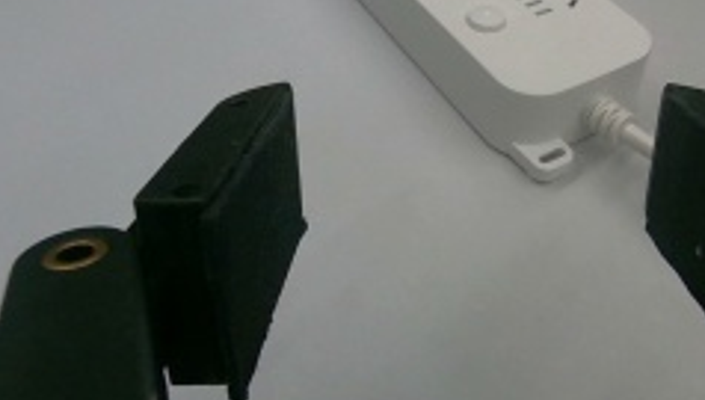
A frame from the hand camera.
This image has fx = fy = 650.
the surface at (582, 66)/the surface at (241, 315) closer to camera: surface at (241, 315)
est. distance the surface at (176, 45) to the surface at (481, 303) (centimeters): 17.7
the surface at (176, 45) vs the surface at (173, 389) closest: surface at (173, 389)
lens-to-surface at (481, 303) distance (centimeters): 19.6
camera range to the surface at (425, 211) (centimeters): 22.0
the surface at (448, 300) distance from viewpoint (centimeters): 19.7
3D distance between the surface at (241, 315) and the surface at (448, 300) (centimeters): 12.0
